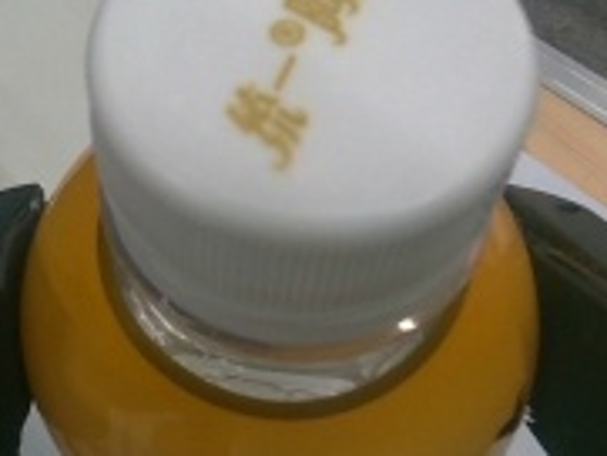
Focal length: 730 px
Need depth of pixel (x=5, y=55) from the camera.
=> Pixel (x=5, y=55) has a depth from the camera of 15.9 inches.
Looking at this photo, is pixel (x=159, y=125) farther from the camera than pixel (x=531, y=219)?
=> no
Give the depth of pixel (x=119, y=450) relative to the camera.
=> The camera is separated from pixel (x=119, y=450) by 3.0 inches.
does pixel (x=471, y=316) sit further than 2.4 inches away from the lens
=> yes
